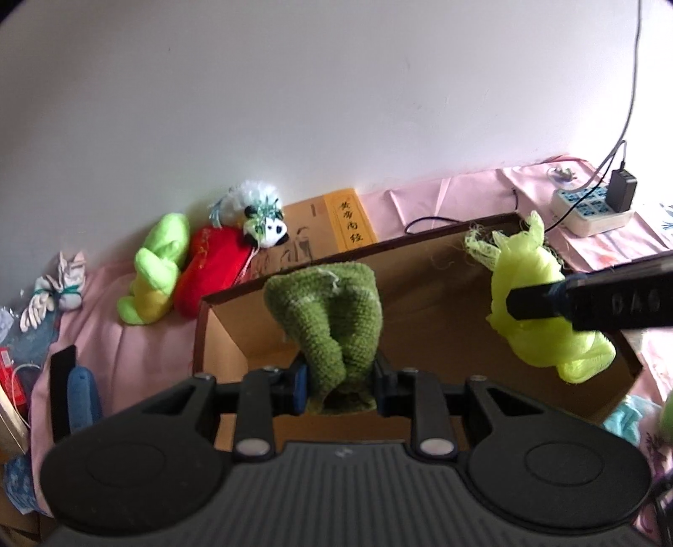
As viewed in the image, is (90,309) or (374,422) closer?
(374,422)

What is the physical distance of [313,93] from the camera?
1.306 ft

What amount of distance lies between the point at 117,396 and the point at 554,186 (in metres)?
0.781

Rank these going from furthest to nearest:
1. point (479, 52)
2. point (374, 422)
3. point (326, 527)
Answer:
point (479, 52) > point (374, 422) > point (326, 527)

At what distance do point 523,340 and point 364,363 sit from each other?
10.5 centimetres

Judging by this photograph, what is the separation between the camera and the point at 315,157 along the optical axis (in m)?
0.470

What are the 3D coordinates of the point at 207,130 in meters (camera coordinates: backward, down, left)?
(-0.397, -0.223, 0.209)

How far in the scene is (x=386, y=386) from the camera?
0.336 ft

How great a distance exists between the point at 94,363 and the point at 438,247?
49.4 centimetres

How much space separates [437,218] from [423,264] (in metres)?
0.188

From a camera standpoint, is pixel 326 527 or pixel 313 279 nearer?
pixel 326 527

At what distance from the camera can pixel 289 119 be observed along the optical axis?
0.419 m

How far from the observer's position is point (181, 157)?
16.29 inches

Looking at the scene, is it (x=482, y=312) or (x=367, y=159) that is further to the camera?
(x=367, y=159)

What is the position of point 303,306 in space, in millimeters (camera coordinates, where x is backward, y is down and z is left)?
(-126, 11, 18)

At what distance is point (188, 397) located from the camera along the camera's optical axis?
82mm

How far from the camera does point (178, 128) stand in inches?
15.01

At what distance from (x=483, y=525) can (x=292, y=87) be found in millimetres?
483

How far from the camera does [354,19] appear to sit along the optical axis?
1.078 feet

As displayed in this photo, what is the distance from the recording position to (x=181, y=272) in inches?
16.68

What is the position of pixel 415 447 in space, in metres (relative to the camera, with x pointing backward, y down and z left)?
(-0.060, 0.037, -0.015)

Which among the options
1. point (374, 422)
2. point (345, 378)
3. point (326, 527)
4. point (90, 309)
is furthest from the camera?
point (90, 309)

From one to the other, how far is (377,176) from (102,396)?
0.552m
